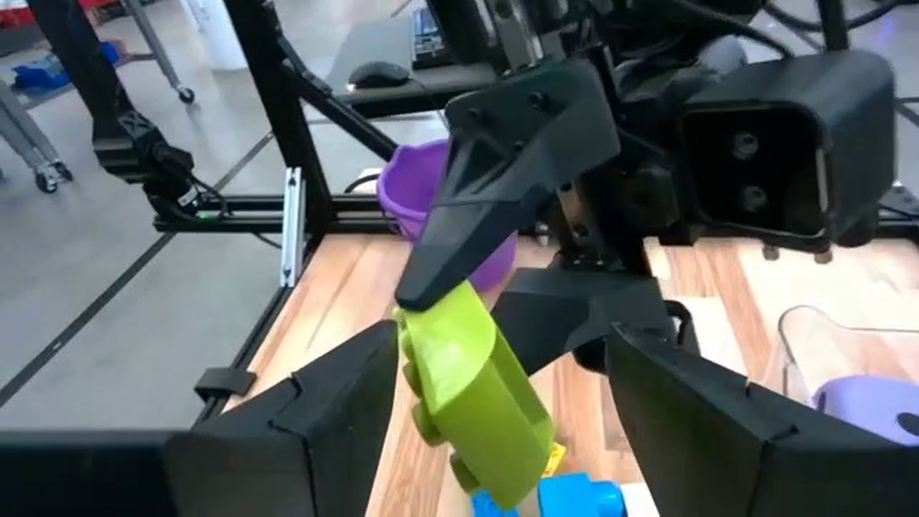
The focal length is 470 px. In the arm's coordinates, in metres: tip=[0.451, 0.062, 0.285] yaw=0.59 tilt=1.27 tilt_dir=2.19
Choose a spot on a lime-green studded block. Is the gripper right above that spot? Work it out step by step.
Lime-green studded block: pixel (480, 411)
Where the gripper would land: (505, 339)
Error right in the image ≈ -0.007 m
Error up in the image ≈ -0.021 m
Image right, in the arm's axes = (cos(yaw), sin(yaw)) = (cos(0.59), sin(0.59)) = (0.831, 0.556)
Image up, in the arm's axes = (-sin(yaw), cos(yaw)) = (-0.556, 0.831)
Move = error right × image right + error up × image up = -0.007 × (0.831, 0.556) + (-0.021) × (-0.556, 0.831) = (0.006, -0.021) m
Target = tip + move = (0.451, 0.062) + (0.006, -0.021) = (0.457, 0.041) m
Distance to move = √(0.006² + (-0.021)²) = 0.022 m
Lined up (within 0.02 m)? 0.022 ≥ 0.02, so no
